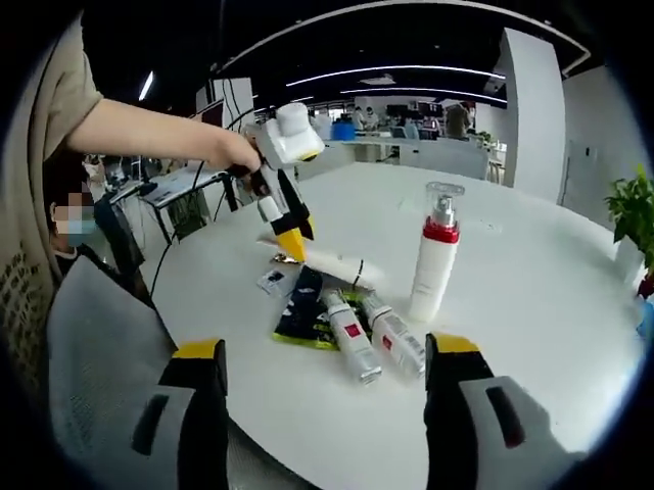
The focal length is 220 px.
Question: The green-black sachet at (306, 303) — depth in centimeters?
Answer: 28.7 centimeters.

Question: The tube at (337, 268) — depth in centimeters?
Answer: 27.9 centimeters.

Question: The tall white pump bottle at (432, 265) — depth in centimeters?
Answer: 19.7 centimeters.

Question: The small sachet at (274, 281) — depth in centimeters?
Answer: 33.7 centimeters.

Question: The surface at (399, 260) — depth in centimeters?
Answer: 35.8 centimeters.

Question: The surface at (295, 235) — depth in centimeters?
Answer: 26.5 centimeters.

